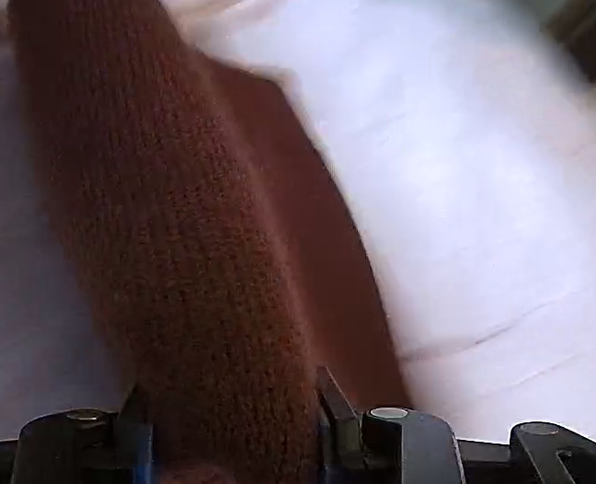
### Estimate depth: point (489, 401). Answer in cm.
45.9 cm

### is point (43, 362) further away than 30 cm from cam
no

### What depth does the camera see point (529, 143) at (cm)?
93.2 cm

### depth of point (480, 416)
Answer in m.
0.440 m

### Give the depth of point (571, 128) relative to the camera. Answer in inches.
45.6 in

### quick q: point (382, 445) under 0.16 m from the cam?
yes

